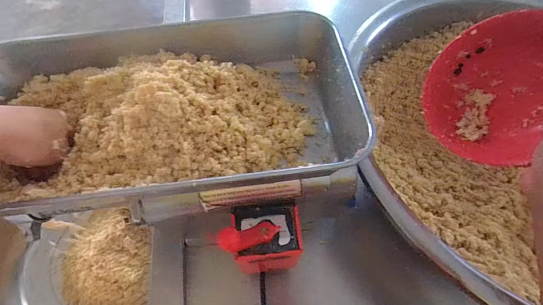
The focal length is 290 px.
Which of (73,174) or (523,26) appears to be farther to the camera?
(523,26)

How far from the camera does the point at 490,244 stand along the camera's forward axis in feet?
1.287

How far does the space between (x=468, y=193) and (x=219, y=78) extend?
44.7cm

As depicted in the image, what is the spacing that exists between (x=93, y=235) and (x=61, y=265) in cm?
22.7

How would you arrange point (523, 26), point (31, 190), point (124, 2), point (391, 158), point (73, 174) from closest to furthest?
point (31, 190)
point (73, 174)
point (523, 26)
point (391, 158)
point (124, 2)

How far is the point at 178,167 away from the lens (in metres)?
0.271

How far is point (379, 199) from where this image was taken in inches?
13.63

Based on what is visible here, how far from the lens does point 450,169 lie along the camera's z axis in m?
0.516

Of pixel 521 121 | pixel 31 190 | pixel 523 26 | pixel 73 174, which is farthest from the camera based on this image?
pixel 521 121

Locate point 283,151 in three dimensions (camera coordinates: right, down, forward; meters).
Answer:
(0.013, -0.001, 0.317)

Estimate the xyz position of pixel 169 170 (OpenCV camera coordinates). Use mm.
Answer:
(-95, 17, 270)

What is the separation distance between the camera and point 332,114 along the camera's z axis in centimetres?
32.5

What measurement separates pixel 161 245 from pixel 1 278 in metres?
0.546

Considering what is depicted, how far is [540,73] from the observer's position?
0.349m

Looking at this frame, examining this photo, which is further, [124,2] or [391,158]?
[124,2]

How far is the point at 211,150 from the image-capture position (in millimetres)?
282

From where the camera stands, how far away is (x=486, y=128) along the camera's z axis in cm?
38.8

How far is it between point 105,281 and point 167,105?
0.614 m

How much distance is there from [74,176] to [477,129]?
481mm

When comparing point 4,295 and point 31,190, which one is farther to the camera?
point 4,295

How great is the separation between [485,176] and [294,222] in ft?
1.219

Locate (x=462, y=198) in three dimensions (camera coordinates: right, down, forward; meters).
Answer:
(0.314, 0.076, 0.480)

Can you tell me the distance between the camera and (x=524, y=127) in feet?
1.193
